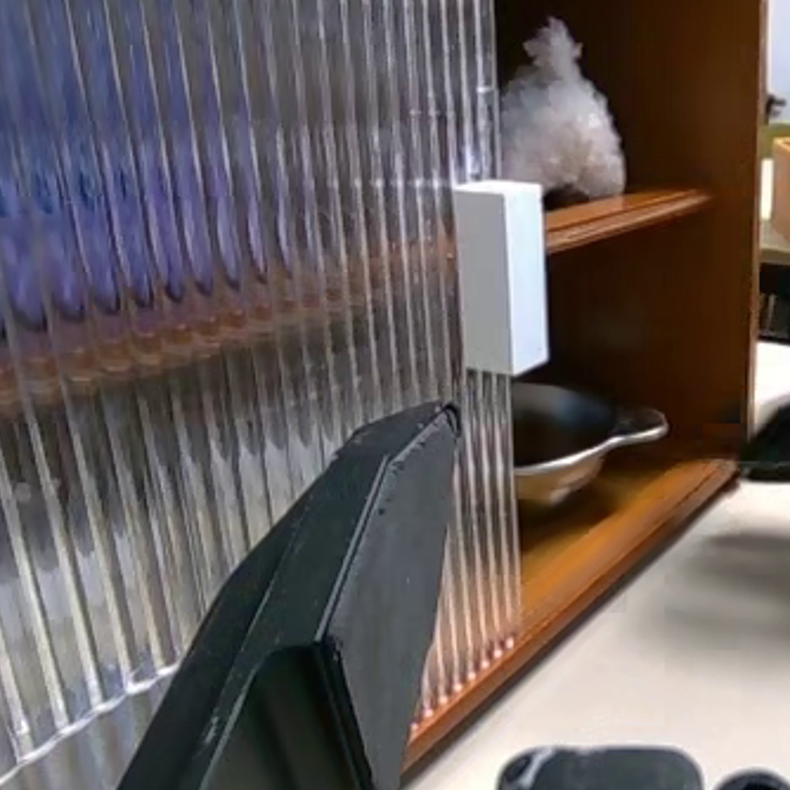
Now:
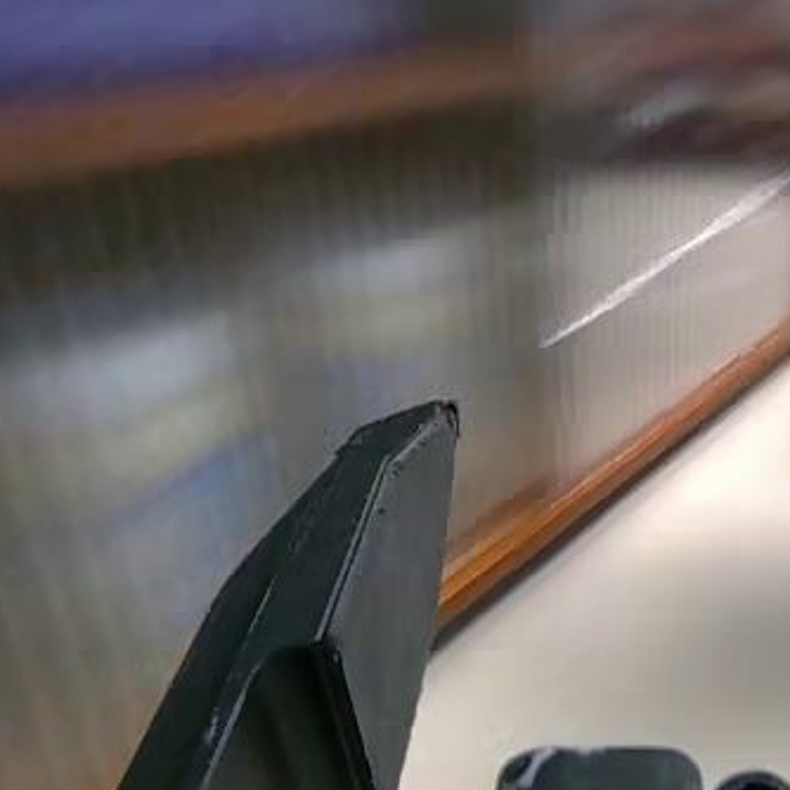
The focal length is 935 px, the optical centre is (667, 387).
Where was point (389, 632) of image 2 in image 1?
on the gripper
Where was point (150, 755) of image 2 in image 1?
on the gripper
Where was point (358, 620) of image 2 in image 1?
on the gripper
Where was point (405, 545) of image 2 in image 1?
on the gripper
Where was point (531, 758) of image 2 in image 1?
on the gripper
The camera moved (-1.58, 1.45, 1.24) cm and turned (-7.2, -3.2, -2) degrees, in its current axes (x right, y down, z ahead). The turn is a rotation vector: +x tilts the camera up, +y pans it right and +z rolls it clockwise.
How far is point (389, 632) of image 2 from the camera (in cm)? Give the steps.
In image 1: it moves with the camera, so can't triangulate
Estimated depth: about 8.0 cm
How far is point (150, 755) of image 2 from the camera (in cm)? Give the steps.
In image 1: it moves with the camera, so can't triangulate
Estimated depth: about 6.0 cm
